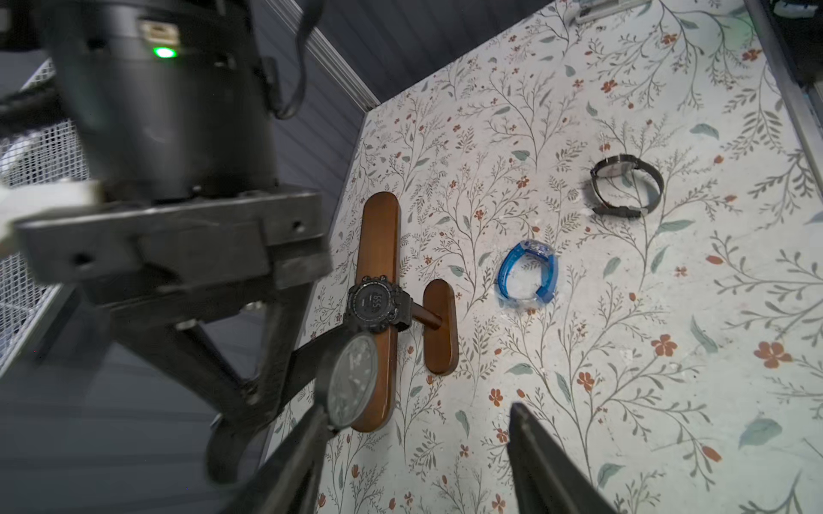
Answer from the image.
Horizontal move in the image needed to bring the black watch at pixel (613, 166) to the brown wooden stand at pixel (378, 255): left.
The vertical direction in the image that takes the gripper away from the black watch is down.
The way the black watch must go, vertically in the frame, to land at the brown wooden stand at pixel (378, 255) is down.
